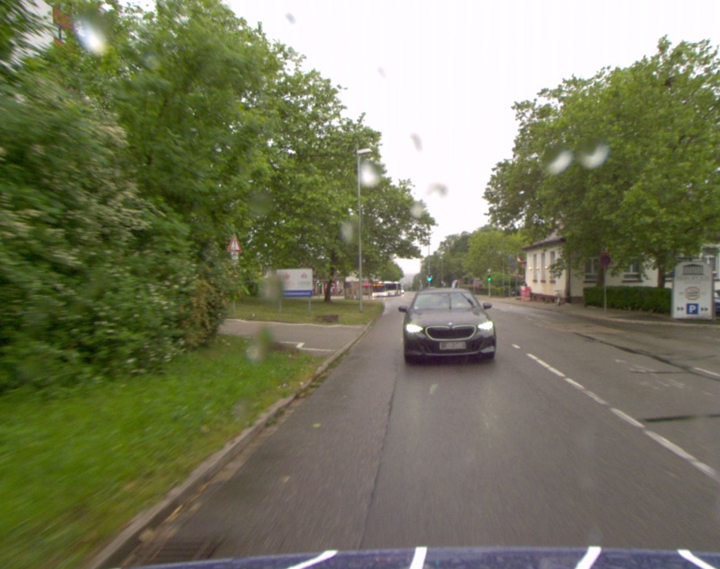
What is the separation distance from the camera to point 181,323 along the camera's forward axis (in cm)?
911

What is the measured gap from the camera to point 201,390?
7311mm

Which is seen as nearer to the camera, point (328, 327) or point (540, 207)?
point (328, 327)

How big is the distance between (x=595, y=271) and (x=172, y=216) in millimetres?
34588

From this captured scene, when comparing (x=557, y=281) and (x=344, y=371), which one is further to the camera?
(x=557, y=281)

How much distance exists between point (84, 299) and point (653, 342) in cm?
1335

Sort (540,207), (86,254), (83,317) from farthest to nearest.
(540,207) > (86,254) > (83,317)

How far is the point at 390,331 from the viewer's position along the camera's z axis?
19.0 m

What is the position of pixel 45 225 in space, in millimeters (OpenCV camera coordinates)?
(-3582, -687, 6532)

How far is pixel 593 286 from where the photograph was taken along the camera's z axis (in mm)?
31177

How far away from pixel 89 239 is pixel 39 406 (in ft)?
11.5

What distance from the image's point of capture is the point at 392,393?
8.18 metres

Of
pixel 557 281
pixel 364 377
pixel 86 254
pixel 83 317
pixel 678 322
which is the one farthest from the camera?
pixel 557 281

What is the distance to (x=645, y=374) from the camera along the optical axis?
28.0ft

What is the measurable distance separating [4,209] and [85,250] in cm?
100

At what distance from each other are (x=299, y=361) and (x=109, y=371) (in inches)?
169

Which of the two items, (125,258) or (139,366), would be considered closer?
(139,366)

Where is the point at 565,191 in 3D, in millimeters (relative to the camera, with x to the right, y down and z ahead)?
(10001, -4446, 23535)

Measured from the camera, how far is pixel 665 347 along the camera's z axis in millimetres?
12285

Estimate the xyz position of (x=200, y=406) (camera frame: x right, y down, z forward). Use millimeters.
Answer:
(-1767, 1410, 6165)

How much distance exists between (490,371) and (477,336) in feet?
3.96

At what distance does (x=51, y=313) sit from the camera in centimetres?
665

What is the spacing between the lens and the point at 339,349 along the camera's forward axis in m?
13.7
